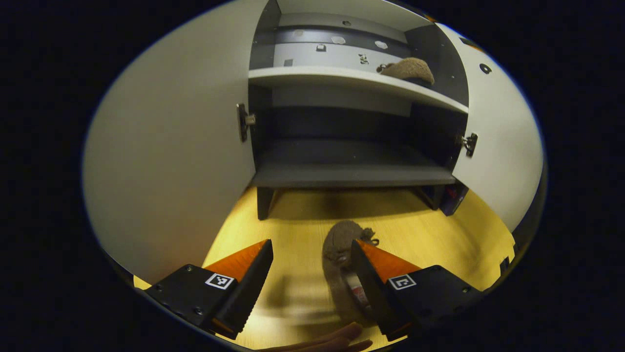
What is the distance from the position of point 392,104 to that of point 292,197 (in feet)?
1.589

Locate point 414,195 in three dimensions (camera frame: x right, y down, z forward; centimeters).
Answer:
(31.1, 5.9, 39.8)

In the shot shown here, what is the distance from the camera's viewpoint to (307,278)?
20.8 centimetres

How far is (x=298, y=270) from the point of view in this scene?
224 millimetres

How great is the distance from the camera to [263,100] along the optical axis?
13.05 inches

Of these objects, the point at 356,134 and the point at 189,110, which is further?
the point at 356,134

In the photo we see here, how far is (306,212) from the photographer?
0.363 metres

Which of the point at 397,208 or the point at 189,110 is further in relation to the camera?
the point at 397,208

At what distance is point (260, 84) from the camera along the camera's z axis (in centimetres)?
26.7

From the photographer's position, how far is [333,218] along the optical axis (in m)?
0.343

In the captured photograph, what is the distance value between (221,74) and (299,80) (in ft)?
0.608

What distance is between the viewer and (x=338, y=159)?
1.170ft

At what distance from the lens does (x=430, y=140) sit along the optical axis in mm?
361

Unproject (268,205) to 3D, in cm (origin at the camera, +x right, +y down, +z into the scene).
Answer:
(-9.2, 6.6, 32.3)

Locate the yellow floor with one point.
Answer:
(439,234)

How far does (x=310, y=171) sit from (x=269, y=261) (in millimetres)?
203

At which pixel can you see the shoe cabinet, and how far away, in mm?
[351,174], 297 mm

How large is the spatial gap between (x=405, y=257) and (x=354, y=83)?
1.300ft

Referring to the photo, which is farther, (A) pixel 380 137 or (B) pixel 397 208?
(A) pixel 380 137
